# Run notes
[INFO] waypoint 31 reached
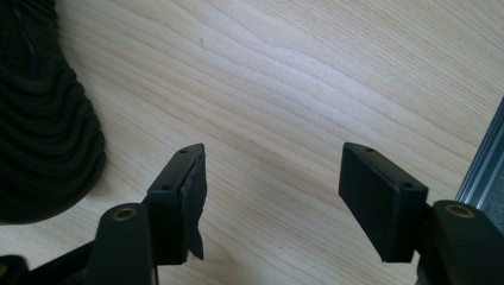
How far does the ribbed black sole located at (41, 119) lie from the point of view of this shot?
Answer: About 10.9 cm.
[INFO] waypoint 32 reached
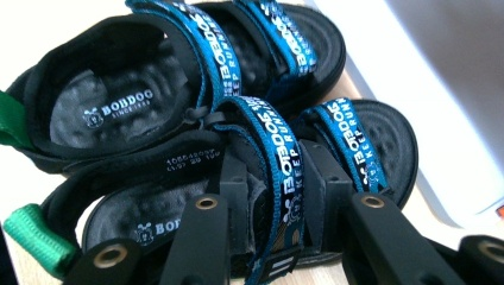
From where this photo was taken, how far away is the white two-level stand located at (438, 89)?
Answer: That's 19.3 cm.
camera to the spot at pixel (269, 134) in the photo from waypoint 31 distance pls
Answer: The spot at pixel (269, 134) in the photo from waypoint 31 sits about 15.3 cm away.
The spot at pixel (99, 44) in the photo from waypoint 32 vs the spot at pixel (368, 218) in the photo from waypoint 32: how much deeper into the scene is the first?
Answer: That's about 6.0 cm.
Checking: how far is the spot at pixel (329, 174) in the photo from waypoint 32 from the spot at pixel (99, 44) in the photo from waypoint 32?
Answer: Just about 12.0 cm.
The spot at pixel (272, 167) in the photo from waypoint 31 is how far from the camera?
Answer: 15.2 cm, roughly.
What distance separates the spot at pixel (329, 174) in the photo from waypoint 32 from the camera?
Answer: The spot at pixel (329, 174) in the photo from waypoint 32 sits about 7.4 cm away.
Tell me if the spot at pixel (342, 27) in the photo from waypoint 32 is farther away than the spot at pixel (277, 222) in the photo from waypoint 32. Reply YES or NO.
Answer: YES
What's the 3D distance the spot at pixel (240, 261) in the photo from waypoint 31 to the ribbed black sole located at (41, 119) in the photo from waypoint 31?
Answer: About 12.0 cm.
